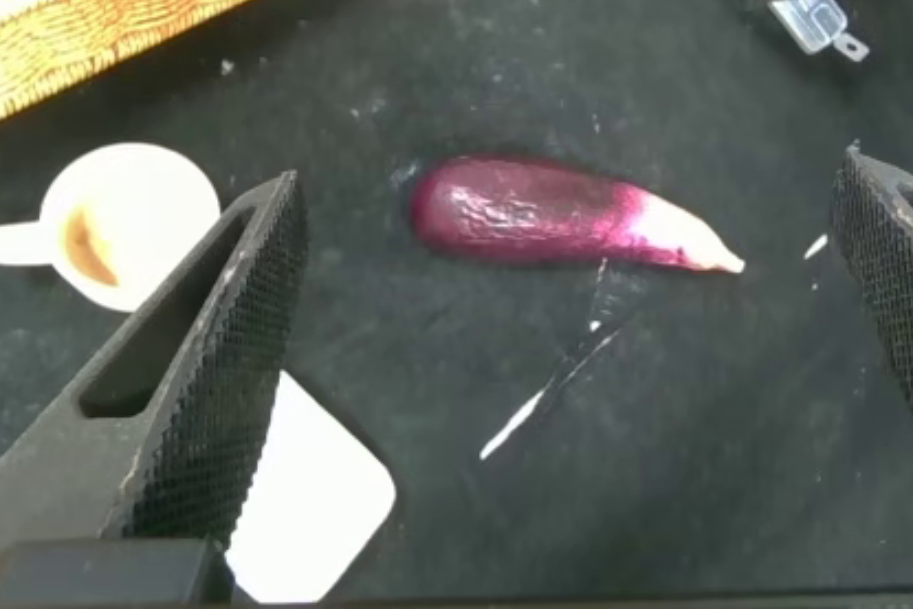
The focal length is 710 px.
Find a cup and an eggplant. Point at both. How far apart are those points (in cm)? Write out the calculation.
Cup: pixel (133, 209), depth ≈ 25.9 cm
Eggplant: pixel (498, 209), depth ≈ 29.5 cm
Gap in the image plane ≈ 13.3 cm
Depth gap = 29.5 − 25.9 = 3.6 cm
Distance = √(gap in the image plane² + depth gap²) = √(13.3² + 3.6²) = 13.8 cm
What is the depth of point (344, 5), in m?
0.332
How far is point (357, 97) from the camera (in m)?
0.322
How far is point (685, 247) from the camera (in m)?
0.335
